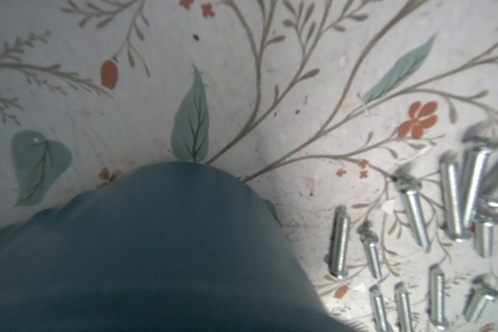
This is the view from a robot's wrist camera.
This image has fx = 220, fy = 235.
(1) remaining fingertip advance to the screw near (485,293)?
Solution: 2.4 centimeters
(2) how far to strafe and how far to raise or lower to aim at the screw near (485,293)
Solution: right: 15.2 centimeters / down: 3.7 centimeters
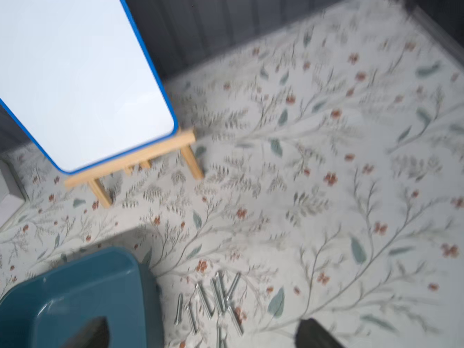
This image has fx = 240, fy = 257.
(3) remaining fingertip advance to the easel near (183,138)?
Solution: 25.4 centimeters
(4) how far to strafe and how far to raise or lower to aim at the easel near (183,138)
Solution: left: 3.3 centimeters / up: 1.2 centimeters
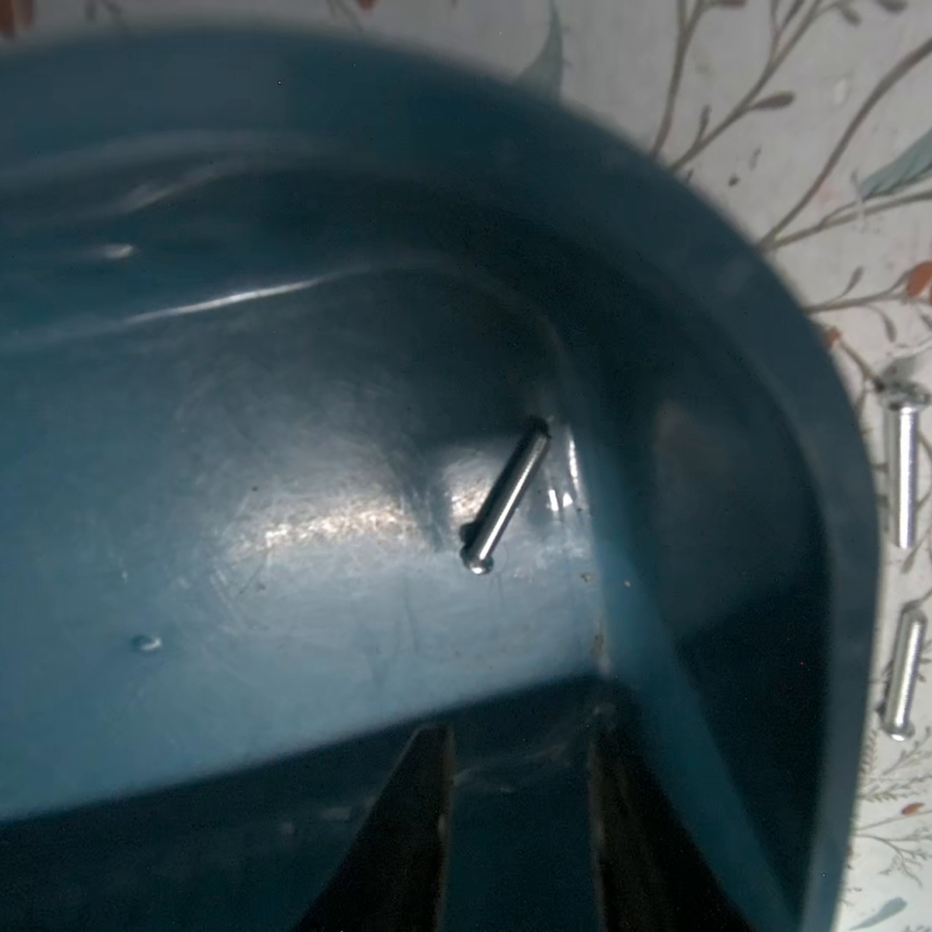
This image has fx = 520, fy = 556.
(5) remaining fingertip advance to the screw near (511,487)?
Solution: 3.7 centimeters
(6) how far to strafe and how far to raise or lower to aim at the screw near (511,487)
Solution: left: 0.5 centimeters / up: 3.2 centimeters
